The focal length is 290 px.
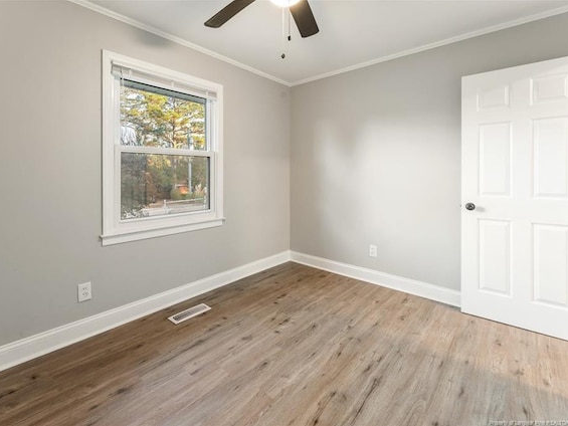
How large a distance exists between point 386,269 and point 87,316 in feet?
9.33

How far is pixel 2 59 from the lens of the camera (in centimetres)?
176

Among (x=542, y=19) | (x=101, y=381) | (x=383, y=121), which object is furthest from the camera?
(x=383, y=121)

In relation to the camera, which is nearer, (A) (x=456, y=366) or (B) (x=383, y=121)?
(A) (x=456, y=366)

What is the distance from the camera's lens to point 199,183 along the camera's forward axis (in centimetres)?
303

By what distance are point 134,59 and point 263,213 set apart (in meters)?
2.10

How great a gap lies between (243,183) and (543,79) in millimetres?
2753

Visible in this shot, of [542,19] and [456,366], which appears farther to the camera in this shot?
[542,19]

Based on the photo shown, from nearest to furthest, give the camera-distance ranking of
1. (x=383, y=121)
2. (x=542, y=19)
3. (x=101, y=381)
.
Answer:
(x=101, y=381), (x=542, y=19), (x=383, y=121)

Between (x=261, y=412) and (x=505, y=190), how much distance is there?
2426 mm

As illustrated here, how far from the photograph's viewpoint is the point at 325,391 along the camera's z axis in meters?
1.69

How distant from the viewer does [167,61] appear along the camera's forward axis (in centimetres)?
261

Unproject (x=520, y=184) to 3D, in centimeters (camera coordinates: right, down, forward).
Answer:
(184, -22, 236)

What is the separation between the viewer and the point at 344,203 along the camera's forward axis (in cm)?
357

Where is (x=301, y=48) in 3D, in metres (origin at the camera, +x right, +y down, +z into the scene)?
(0.16, -1.62, 2.90)

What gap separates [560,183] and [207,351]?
9.29 feet

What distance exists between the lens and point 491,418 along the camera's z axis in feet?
4.99

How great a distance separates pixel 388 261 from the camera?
10.7ft

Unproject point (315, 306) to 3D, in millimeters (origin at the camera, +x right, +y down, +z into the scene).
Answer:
(287, 882, 2766)

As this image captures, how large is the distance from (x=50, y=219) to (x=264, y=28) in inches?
88.2

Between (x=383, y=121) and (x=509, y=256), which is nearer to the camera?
(x=509, y=256)

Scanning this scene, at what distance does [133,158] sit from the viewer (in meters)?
2.46

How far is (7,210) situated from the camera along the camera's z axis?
1.81 metres
